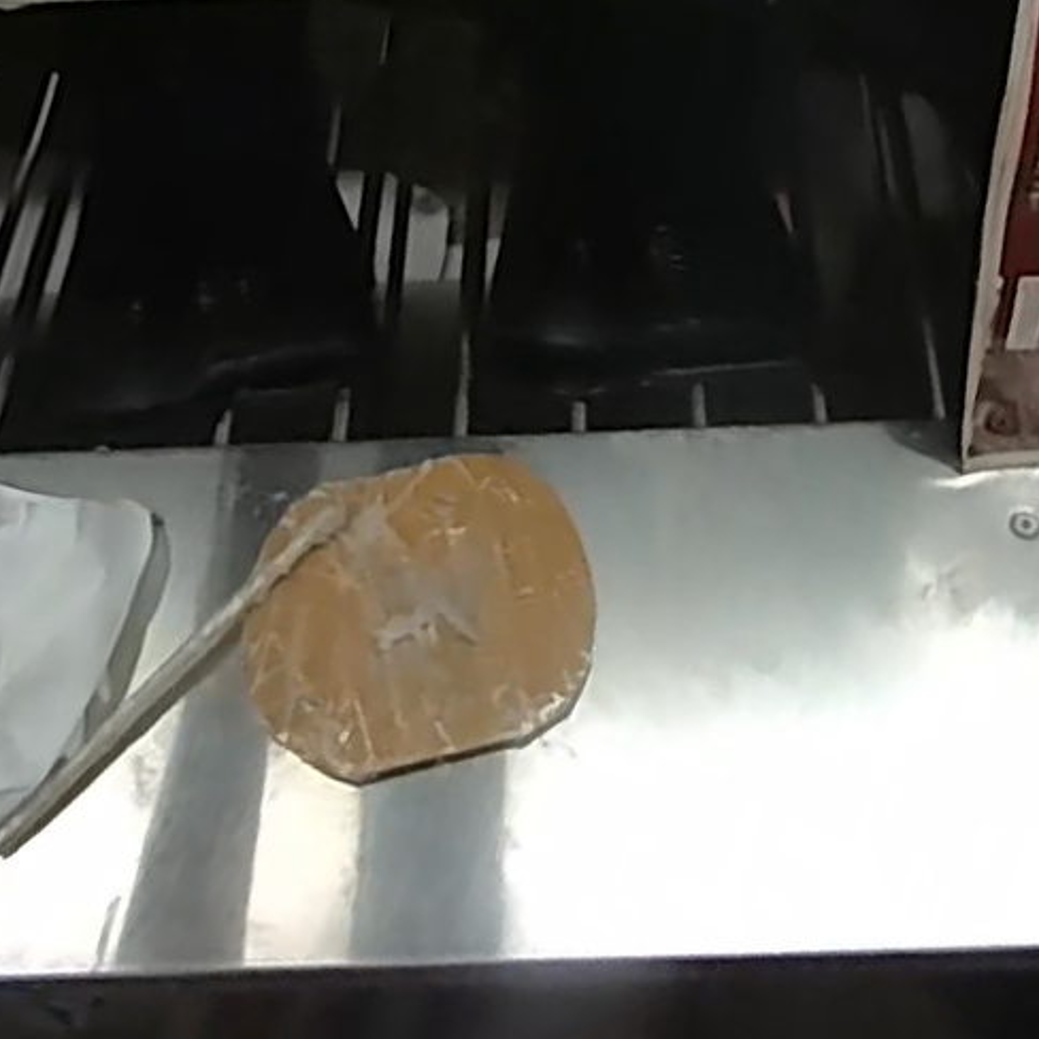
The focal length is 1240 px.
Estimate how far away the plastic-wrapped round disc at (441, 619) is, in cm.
56.6
